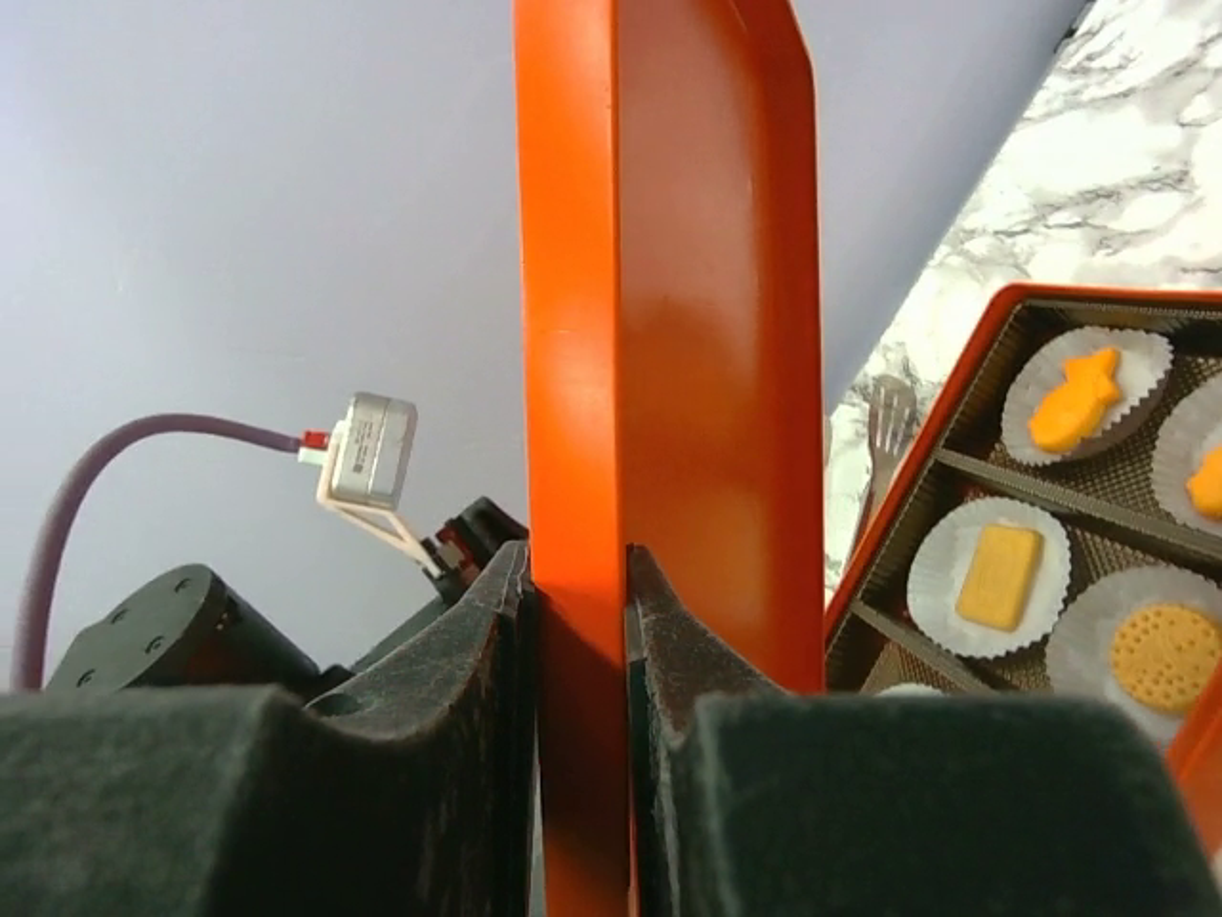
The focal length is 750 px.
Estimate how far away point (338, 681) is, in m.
0.270
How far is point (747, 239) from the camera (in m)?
0.237
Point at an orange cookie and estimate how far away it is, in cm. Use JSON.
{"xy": [1165, 648], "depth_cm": 32.7}
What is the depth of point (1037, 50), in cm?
59.9
